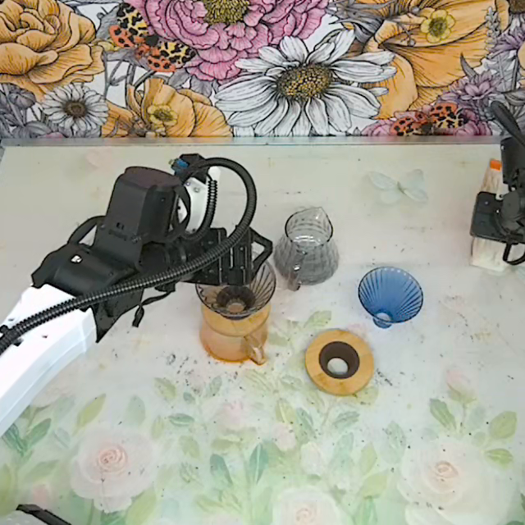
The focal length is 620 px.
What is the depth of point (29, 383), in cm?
49.4
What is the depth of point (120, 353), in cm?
95.0
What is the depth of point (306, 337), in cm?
96.7
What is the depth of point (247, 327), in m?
0.875
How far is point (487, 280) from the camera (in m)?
1.040
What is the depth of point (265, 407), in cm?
90.3
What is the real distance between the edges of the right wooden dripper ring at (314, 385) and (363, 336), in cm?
10.8
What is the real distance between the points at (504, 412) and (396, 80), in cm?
60.7
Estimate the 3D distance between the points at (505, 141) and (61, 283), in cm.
60.7
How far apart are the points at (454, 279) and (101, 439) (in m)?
0.608
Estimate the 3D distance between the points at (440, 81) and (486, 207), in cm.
34.2
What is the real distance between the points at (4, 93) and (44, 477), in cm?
70.6
